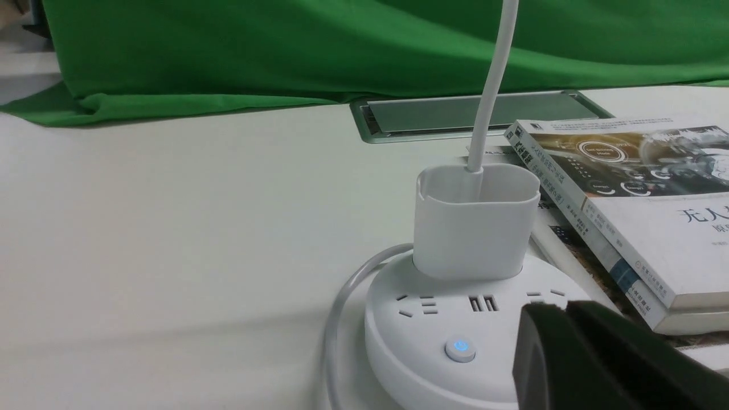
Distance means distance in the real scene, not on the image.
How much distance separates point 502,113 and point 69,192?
0.45 m

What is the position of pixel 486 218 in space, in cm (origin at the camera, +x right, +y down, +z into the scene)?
(6.7, 0.4, 28.7)

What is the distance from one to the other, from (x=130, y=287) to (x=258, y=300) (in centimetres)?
8.7

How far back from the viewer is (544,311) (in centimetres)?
10.9

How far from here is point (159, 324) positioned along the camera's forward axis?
1.042 feet

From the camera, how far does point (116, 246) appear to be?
0.38 meters

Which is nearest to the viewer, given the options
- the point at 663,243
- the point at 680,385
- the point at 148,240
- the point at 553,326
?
the point at 680,385

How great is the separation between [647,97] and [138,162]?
1.939 feet

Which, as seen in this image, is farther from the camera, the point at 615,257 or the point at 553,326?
the point at 615,257

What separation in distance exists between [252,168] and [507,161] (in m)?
0.24

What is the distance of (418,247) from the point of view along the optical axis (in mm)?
312

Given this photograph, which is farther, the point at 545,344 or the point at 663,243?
the point at 663,243

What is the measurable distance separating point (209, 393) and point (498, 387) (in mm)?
151

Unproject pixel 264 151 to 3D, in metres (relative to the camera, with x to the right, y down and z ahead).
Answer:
(-0.101, -0.059, 0.509)

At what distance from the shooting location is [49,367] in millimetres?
290

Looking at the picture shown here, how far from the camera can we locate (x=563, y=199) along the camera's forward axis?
0.40 metres

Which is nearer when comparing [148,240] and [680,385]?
[680,385]

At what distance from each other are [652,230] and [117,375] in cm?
34.4

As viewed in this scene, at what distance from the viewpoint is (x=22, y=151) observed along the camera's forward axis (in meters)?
0.50

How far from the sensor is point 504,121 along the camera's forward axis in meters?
0.58

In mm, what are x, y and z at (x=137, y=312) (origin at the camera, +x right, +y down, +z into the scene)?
(-144, 64, 326)

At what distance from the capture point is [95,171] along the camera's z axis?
0.47 meters

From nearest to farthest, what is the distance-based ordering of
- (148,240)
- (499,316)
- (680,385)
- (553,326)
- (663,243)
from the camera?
(680,385)
(553,326)
(499,316)
(663,243)
(148,240)
